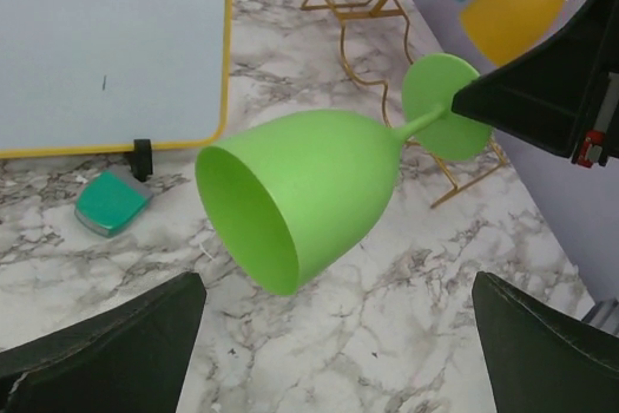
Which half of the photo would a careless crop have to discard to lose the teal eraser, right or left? left
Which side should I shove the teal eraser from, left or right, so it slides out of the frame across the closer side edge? right
